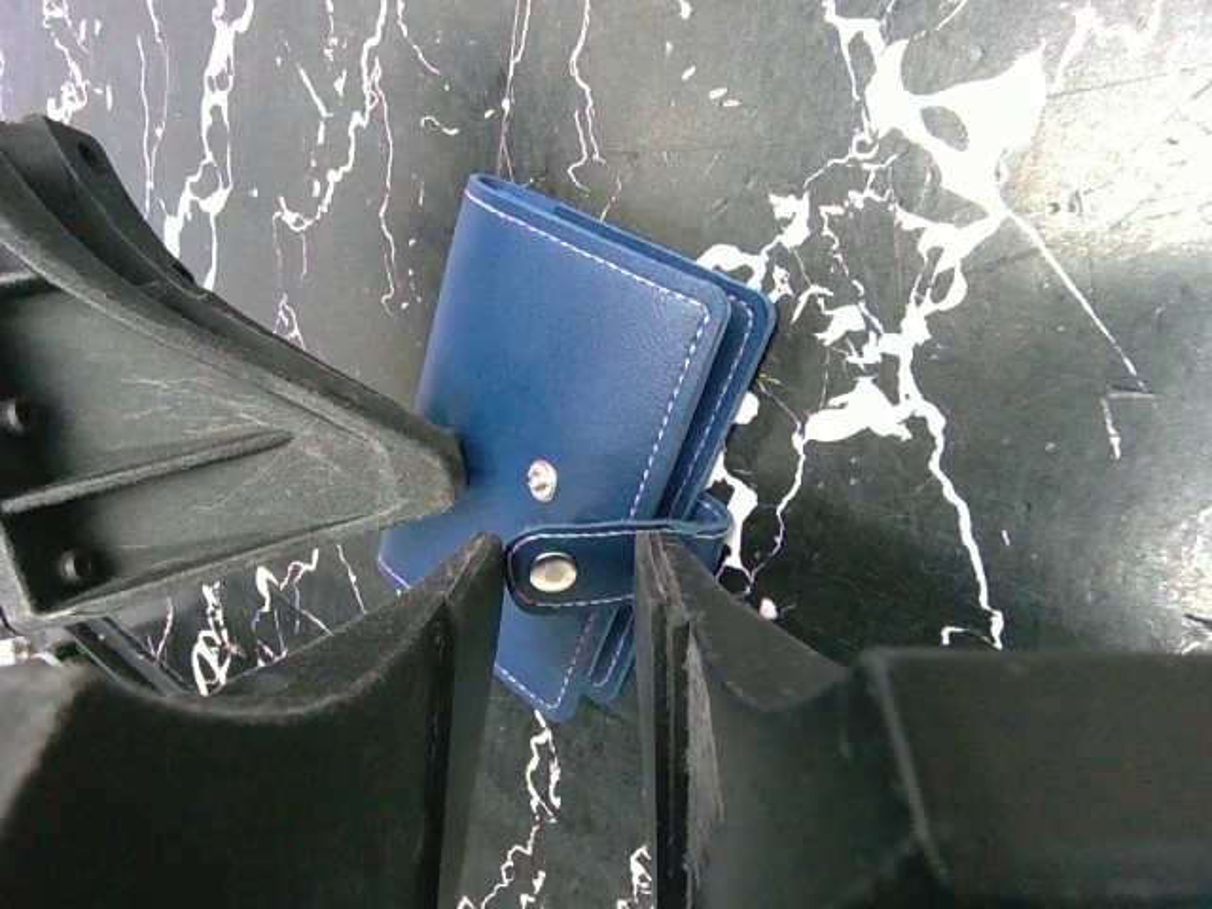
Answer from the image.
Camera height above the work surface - 0.14 m
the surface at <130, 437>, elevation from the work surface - 0.07 m
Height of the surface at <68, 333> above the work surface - 0.08 m
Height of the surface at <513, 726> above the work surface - 0.00 m
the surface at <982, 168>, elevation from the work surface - 0.00 m
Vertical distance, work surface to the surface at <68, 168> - 0.07 m
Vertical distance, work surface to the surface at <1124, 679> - 0.10 m
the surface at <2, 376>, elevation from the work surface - 0.09 m
